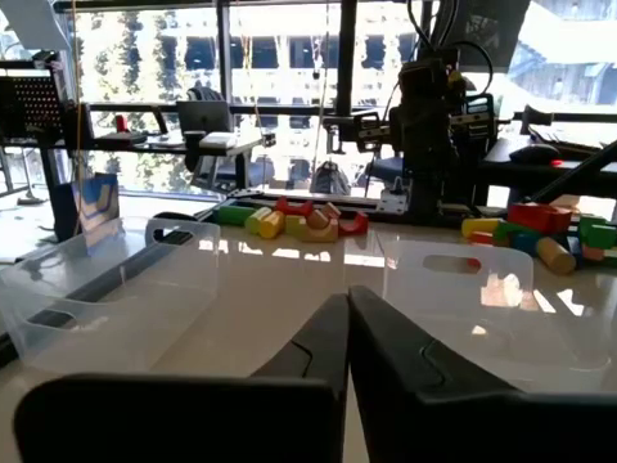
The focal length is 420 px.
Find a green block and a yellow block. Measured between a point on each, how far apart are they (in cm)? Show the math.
Green block: pixel (230, 214), depth: about 72.7 cm
Yellow block: pixel (473, 225), depth: about 66.9 cm
Difference across the image: about 40.1 cm
Depth difference = 72.7 - 66.9 = 5.8 cm
Total distance = sqrt(difference across the image^2 + depth difference^2) = sqrt(40.1^2 + 5.8^2) = 40.5 cm
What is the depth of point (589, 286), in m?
0.52
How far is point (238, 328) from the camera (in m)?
0.42
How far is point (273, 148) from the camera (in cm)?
337.6
